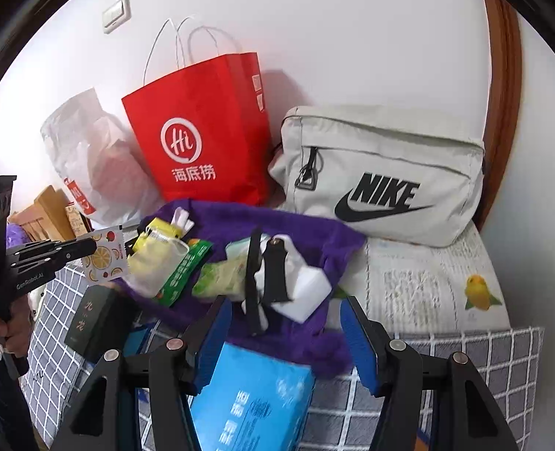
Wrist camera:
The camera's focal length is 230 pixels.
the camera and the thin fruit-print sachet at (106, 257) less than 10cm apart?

nope

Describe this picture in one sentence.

A purple bin holding packets and other small items sits among a red paper bag, a pale Nike bag, a blue box and a plastic bag, with dark gripper parts at the edges of the view.

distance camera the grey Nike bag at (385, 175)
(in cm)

27.4

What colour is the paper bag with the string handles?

The paper bag is red.

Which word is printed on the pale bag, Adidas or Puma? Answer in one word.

Nike

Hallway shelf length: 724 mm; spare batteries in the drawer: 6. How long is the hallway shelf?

724 mm

